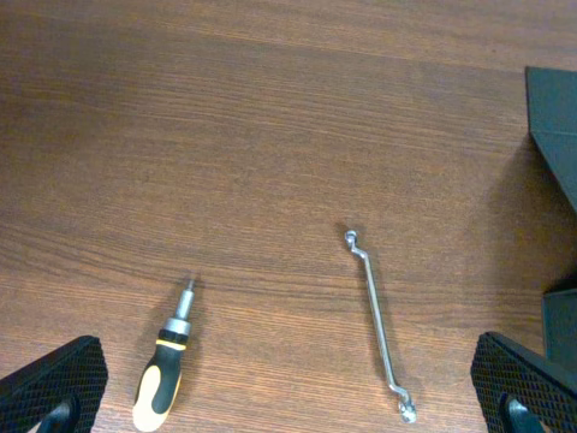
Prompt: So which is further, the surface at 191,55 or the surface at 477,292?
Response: the surface at 191,55

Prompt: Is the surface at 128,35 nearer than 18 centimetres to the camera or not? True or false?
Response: false

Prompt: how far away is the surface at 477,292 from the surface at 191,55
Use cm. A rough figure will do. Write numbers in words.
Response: thirty-seven centimetres

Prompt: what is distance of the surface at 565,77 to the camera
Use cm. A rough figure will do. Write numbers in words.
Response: forty-one centimetres

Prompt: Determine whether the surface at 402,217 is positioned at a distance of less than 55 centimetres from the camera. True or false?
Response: true

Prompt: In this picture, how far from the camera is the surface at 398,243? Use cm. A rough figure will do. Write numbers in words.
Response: thirty-six centimetres

